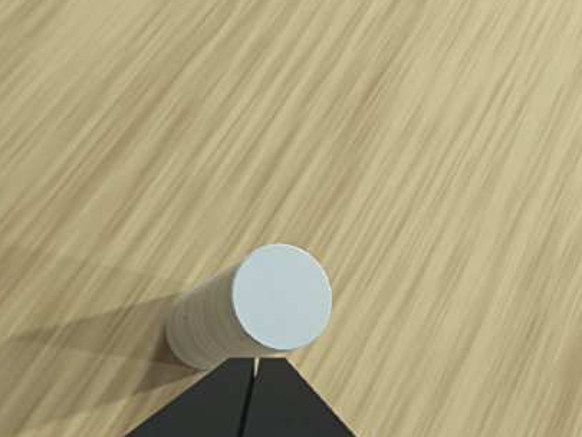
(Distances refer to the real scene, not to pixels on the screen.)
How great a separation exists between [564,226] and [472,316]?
3.05 inches

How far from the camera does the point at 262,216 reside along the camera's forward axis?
317 millimetres

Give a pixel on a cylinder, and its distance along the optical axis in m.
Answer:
(252, 308), 0.218 m

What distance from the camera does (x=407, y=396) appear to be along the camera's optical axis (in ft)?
1.058

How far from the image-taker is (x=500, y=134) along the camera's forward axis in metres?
0.378

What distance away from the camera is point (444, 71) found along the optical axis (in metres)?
0.374

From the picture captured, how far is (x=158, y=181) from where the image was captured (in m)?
0.304

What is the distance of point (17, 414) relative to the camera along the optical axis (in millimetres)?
264

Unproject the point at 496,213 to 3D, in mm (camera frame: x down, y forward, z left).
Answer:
(-2, 365, -101)

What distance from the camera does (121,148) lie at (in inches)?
11.85

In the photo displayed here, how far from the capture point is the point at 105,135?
0.300 meters

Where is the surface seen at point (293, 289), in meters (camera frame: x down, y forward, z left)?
(0.021, 0.224, -0.001)
